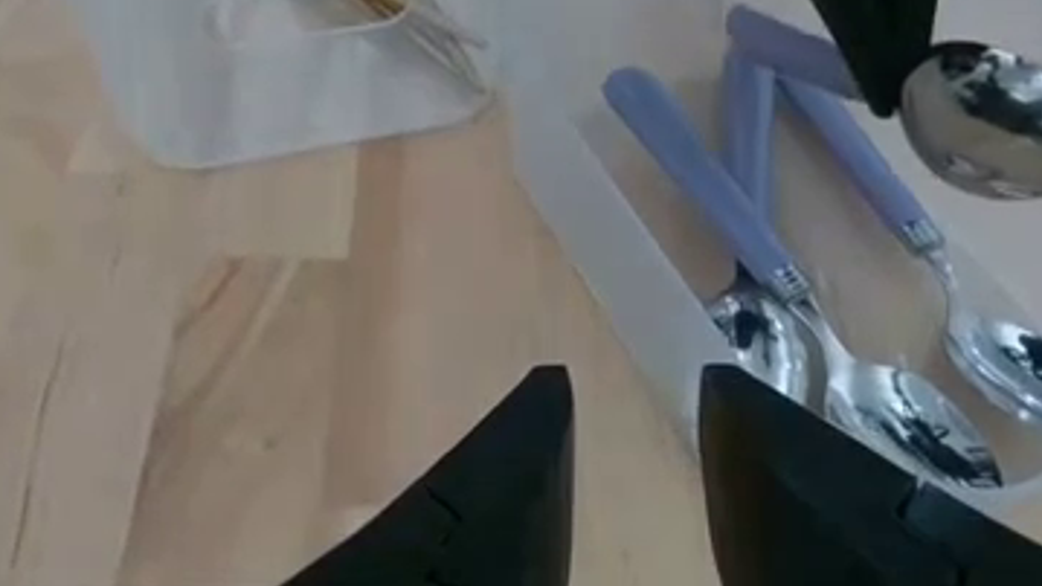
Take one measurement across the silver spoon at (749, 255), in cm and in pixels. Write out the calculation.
Real size ≈ 15.7 cm
Opposite edges: (607, 99), (956, 483)
Size in pixels = √((956 − 607)² + (483 − 99)²) = 519 px
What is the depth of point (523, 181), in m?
0.32
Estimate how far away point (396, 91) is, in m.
0.31
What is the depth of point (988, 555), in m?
0.06
